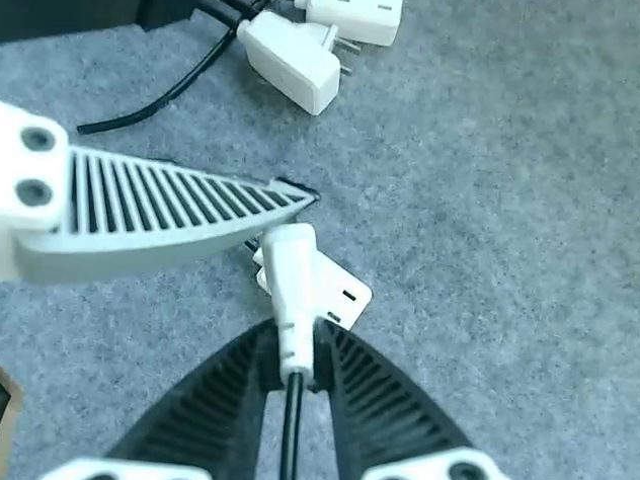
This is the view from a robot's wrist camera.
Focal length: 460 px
Which sits closer to the camera, the point at (368, 430) or the point at (136, 323), in this frame? Reply in plain English.
The point at (368, 430) is closer to the camera.

Taking depth into account, what's the distance between the point at (505, 462) and the point at (525, 335)? Use millimetres. Reply in plain English.
60 millimeters or so.

what's the real distance the point at (210, 140) to the point at (368, 430)
Use millimetres. Reply in plain English.
Roughly 183 millimeters.

Guess how far the point at (505, 462) is from the lens. Use millimetres. Reply in plain English.
That's 215 millimeters.

How far off is the point at (378, 204) from whoever took this picture? Use millimetres. Reply in plain English.
234 millimeters.

depth from camera for the point at (525, 335)
Use millimetres. Reply in plain English.
The point at (525, 335) sits about 226 millimeters away.

